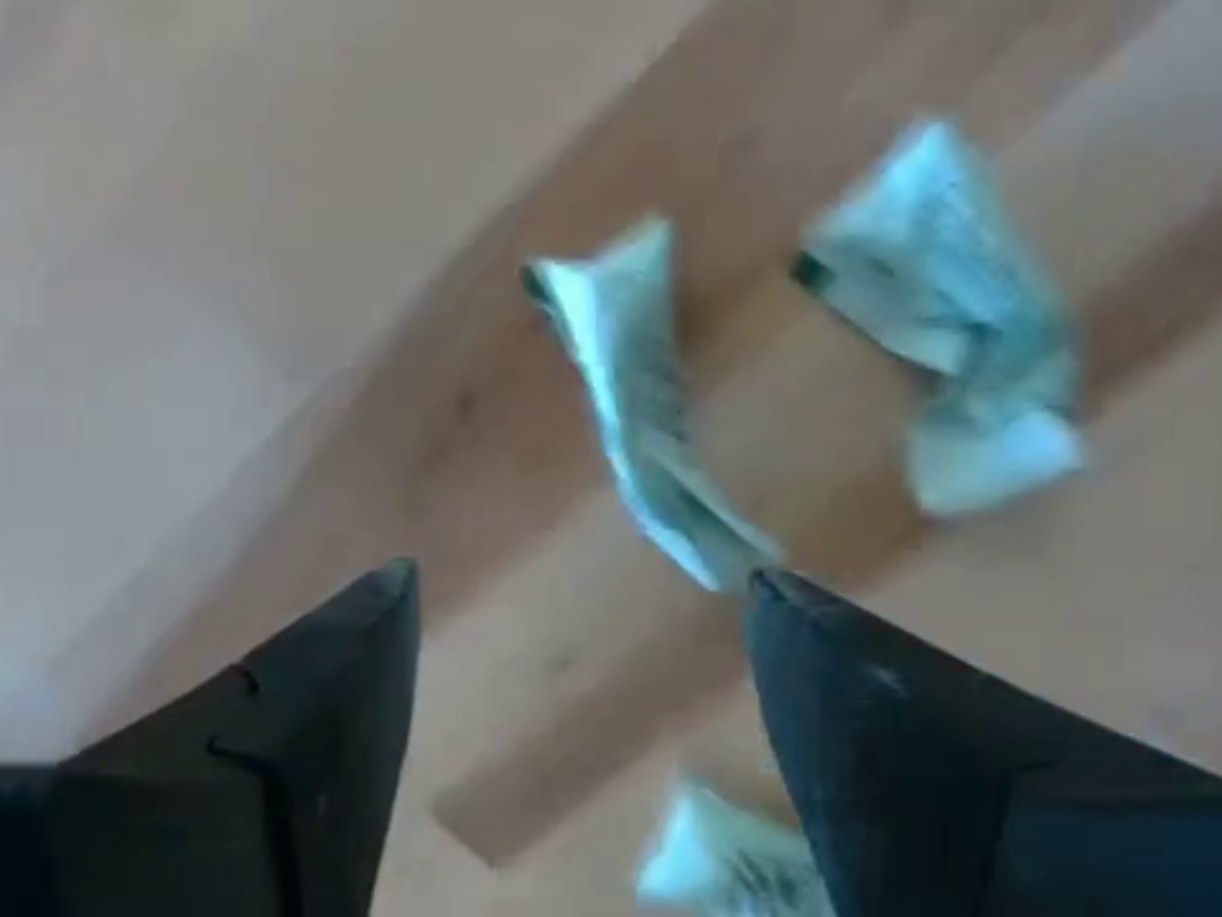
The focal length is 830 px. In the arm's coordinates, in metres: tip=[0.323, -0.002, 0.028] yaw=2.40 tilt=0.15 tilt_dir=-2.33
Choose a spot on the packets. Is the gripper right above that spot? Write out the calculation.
Packets: pixel (655, 434)
Spot straight below the gripper: (581, 546)
Gap right in the picture ≈ 0.009 m
Gap up in the picture ≈ 0.021 m
Picture right, in the arm's axes = (cos(yaw), sin(yaw)) = (cos(2.40), sin(2.40)) = (-0.737, 0.675)
Picture up, in the arm's axes = (-sin(yaw), cos(yaw)) = (-0.675, -0.737)
Move = gap right × picture right + gap up × picture up = 0.009 × (-0.737, 0.675) + 0.021 × (-0.675, -0.737) = (-0.021, -0.009) m
Target = tip + move = (0.323, -0.002) + (-0.021, -0.009) = (0.302, -0.011) m
Length of the move = √((-0.021)² + (-0.009)²) = 0.023 m
Lined up (within 0.02 m)? 0.023 ≥ 0.02, so no
